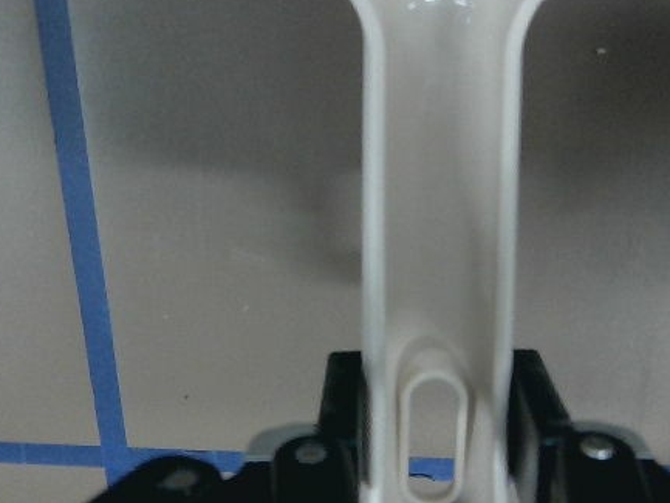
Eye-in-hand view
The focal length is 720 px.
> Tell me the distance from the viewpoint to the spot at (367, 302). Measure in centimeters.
15.0 centimeters, roughly.
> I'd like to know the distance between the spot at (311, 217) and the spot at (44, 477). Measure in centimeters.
14.9 centimeters
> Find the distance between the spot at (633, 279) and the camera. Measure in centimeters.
23.0 centimeters, roughly.
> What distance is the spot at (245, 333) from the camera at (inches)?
Estimated at 9.9 inches.
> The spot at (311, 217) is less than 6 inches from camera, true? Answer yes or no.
no
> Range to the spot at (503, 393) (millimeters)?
I'd say 146 millimeters.
